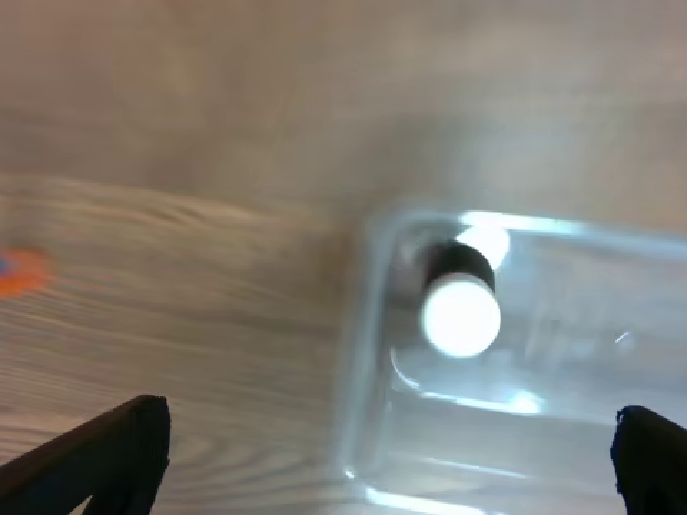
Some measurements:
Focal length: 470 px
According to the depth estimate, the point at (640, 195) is 0.249 m from the camera.
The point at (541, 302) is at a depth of 0.266 m.
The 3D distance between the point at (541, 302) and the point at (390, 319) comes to 0.091 m.
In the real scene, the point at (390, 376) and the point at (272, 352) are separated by 0.076 m, point to point.
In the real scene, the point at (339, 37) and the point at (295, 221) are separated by 0.108 m, point to point.
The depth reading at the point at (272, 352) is 0.300 m.
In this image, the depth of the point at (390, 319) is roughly 0.284 m.
